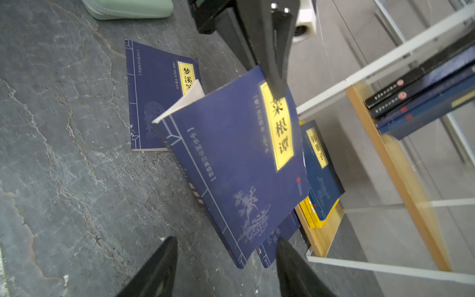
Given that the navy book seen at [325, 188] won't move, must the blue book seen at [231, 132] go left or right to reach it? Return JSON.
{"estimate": "right"}

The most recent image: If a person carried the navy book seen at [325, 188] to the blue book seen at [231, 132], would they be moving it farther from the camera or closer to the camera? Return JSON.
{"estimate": "closer"}

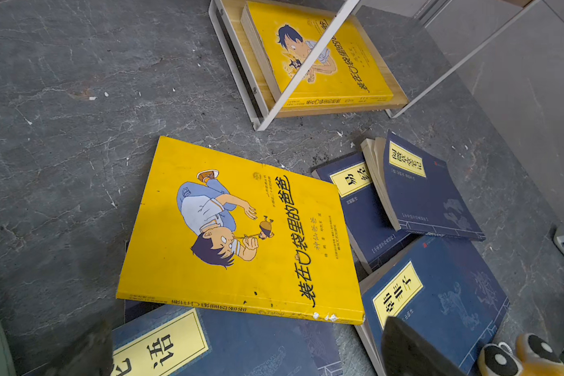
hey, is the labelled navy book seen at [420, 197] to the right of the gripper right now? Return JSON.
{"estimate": true}

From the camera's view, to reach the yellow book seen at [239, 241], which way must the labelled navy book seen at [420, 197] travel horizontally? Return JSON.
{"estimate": "left"}

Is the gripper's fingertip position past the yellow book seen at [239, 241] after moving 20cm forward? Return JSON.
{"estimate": true}

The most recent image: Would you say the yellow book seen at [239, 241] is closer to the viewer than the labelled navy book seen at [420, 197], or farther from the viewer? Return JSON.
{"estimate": "closer"}

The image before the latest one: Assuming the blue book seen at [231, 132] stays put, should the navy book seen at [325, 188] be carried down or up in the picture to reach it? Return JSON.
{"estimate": "up"}

